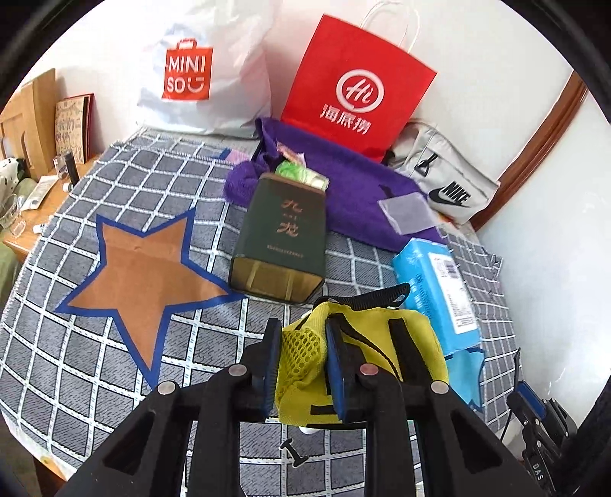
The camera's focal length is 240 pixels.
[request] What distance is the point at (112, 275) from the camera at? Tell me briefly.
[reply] About 177 mm.
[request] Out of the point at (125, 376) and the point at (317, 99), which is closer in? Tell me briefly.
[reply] The point at (125, 376).
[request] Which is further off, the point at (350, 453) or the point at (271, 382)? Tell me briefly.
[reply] That would be the point at (350, 453).
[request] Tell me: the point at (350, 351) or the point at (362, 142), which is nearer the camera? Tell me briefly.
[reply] The point at (350, 351) is nearer.
